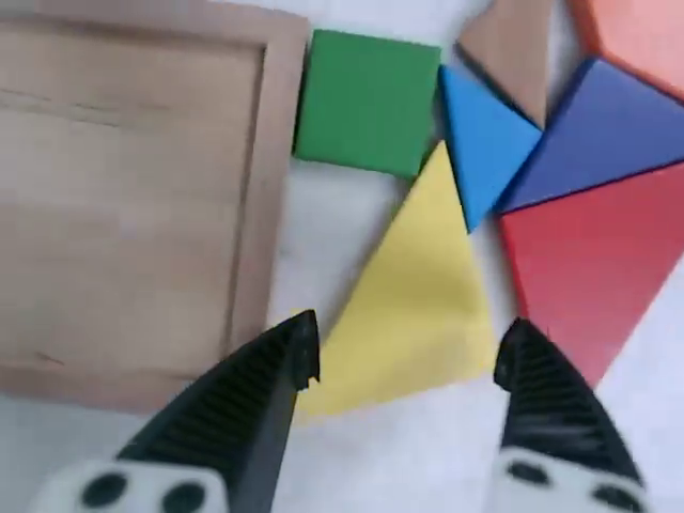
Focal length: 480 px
Please verify whether the lens is less than 0.3 meters from the tan triangle @ column 517, row 48. Yes or no?
yes
Are the camera and the spot at column 252, row 181 less than 0.1 meters apart? Yes or no?
no
Depth to the spot at column 275, row 55, please. (in m)
approx. 0.146 meters
Camera-to-spot at column 390, row 316 range, in m?
approx. 0.154 meters
Estimate, in the real 3D scene, the distance from the spot at column 252, row 181 to the tan triangle @ column 517, row 48. (in m)
approx. 0.087 meters
How far is the spot at column 527, row 275 from me, looking through this camera, in m?
approx. 0.145 meters
Tell me the distance from the camera to the spot at column 680, row 73. (in m)
approx. 0.136 meters
how far away is the spot at column 413, row 115 from the camera in this shot
(in m)
approx. 0.141 meters
